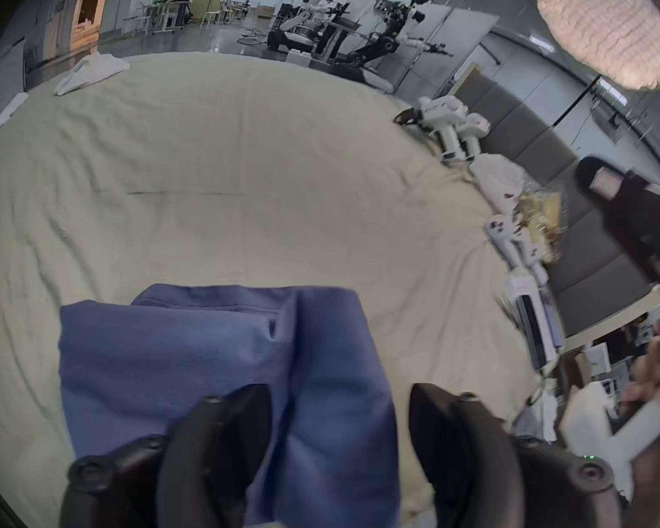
Q1. What is the distance between the spot at (319, 140) and the spot at (485, 268), measured point to point?
A. 38.2 cm B. 18.1 cm
A1. A

Q2. i need the depth for the spot at (508, 309)
A. 18.6 cm B. 35.8 cm
A2. B

Q3. How far into the scene is the spot at (326, 208), counting from the camera?
A. 14.5 cm B. 28.7 cm
A3. B

Q4. What's the distance from my viewpoint to the spot at (319, 140)?
A. 37.6 cm B. 21.2 cm
A4. A

Q5. delta depth the spot at (485, 268) vs the spot at (398, 348)?
A. 24.7 cm B. 16.5 cm
A5. B

Q6. The spot at (356, 146) and the spot at (513, 160): which of them is farther from the lens?
A. the spot at (356, 146) B. the spot at (513, 160)
A6. B

Q7. Could you tell me how far apart the spot at (398, 348) and the spot at (513, 160) really are?
A. 88.0 cm B. 62.4 cm C. 31.4 cm D. 44.3 cm
A7. A

